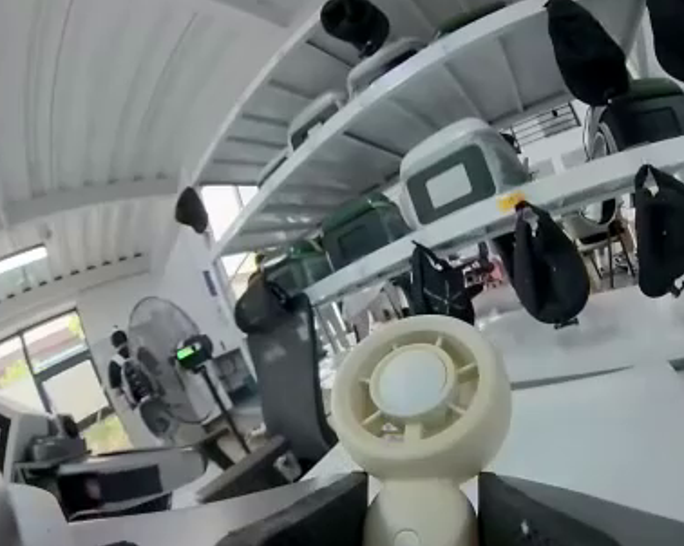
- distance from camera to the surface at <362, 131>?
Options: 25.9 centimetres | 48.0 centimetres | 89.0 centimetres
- 89.0 centimetres
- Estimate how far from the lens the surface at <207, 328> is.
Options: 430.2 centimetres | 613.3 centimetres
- 430.2 centimetres
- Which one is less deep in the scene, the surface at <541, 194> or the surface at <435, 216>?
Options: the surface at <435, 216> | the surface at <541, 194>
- the surface at <541, 194>
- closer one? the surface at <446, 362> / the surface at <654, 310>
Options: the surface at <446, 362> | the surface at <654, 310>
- the surface at <446, 362>
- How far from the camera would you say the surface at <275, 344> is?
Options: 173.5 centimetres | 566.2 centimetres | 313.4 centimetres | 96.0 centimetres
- 96.0 centimetres
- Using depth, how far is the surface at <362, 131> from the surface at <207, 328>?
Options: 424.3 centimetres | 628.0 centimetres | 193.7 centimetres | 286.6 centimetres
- 424.3 centimetres
